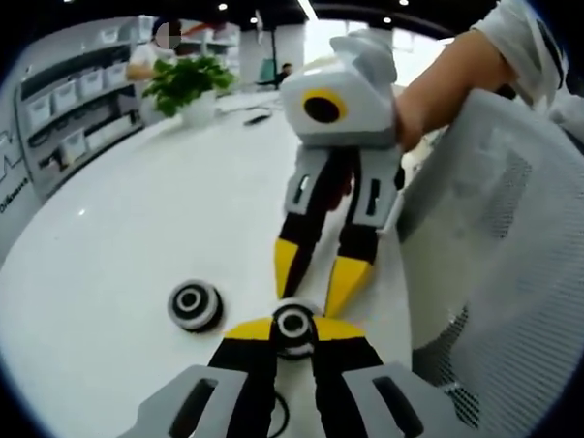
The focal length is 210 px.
Determine the distance from point [181, 150] to point [352, 373]. [millimeters]
Answer:
553
Compute the depth of point [139, 162] in camera coordinates. [millimeters]
Answer:
441
How far would I have to move to get from point [147, 138] to point [139, 162] in a straight line? [millimeters]
Answer:
383
How far away does point [147, 138] sit from the point where this was shot? [millimeters]
Answer:
691
